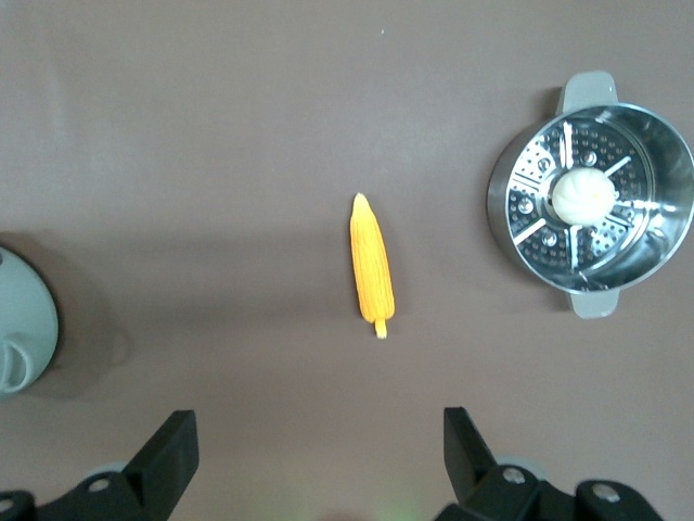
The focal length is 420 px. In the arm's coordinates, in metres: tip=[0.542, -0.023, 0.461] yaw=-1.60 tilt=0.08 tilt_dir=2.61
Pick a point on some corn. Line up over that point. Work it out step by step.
Corn: at (370, 259)
Going straight down, the gripper lands at: (351, 246)
Offset right in the image ≈ 0.026 m
Offset up in the image ≈ -0.016 m
Image right, in the arm's axes = (cos(yaw), sin(yaw)) = (cos(-1.60), sin(-1.60)) = (-0.029, -1.000)
Image up, in the arm's axes = (-sin(yaw), cos(yaw)) = (1.000, -0.029)
Move = offset right × image right + offset up × image up = 0.026 × (-0.029, -1.000) + (-0.016) × (1.000, -0.029) = (-0.017, -0.026) m
Goal = tip + move = (0.542, -0.023) + (-0.017, -0.026) = (0.525, -0.049) m
Length of the move = √((-0.017)² + (-0.026)²) = 0.031 m
Lined up before the move (within 0.02 m)? 0.031 ≥ 0.02, so no
